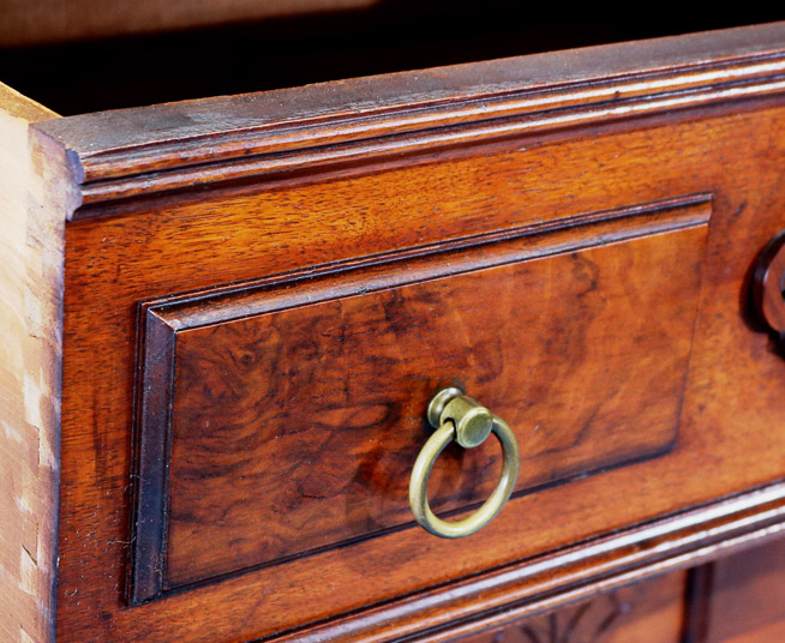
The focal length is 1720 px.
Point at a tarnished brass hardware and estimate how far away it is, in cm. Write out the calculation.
Location: (468, 436)
Opposite edges: (453, 538), (468, 397)
Size in pixels = sqrt((468 - 453)**2 + (538 - 397)**2) = 142 px
Actual size ~ 4.9 cm
Distance from the camera = focal length * actual size / size in pixels = 1720 * 4.9 / 142 = 59.4 cm
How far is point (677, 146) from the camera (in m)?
0.629
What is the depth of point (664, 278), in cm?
64.5
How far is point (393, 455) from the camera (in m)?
0.611
